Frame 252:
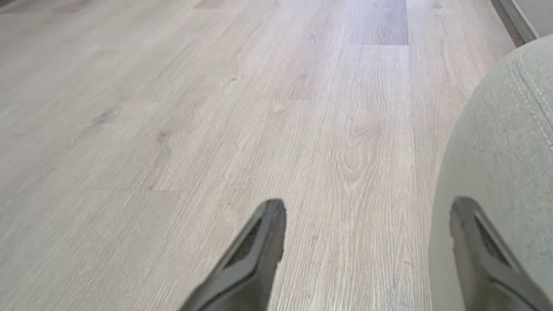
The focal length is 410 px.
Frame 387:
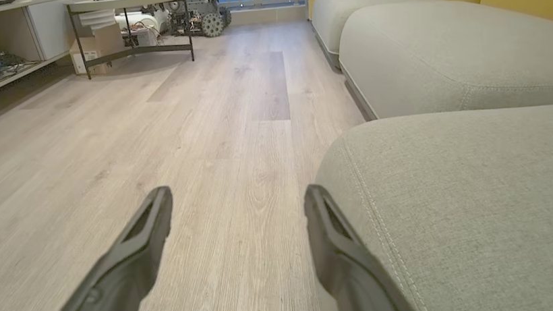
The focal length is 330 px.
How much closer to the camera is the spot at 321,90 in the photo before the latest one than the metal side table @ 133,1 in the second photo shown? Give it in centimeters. 92.4
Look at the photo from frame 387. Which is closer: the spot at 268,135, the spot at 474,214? spot at 474,214
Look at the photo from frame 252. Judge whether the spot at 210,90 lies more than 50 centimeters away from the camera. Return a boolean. True
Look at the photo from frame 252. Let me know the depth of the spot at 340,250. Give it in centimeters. 59.1
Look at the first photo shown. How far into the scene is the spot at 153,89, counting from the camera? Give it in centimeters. 106.9
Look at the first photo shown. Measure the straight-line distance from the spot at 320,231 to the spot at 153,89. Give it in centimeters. 62.5
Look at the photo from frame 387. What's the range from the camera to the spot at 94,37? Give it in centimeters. 203.0
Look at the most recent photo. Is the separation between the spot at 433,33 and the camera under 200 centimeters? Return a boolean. True
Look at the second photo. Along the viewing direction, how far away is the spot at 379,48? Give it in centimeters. 111.9
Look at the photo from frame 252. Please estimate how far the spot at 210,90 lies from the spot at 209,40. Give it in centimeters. 30.8
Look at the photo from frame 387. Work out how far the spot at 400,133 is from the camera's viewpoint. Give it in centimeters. 50.0
